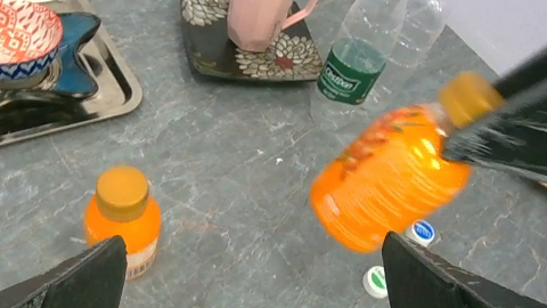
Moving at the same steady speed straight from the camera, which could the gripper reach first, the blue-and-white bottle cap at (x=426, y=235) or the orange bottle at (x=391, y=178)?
The orange bottle
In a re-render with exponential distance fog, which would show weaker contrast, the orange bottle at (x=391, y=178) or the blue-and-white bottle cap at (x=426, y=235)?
The blue-and-white bottle cap
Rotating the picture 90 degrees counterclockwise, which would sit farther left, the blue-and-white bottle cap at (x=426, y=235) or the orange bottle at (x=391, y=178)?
The orange bottle
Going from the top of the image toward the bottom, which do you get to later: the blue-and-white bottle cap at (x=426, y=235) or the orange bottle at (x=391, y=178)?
The blue-and-white bottle cap
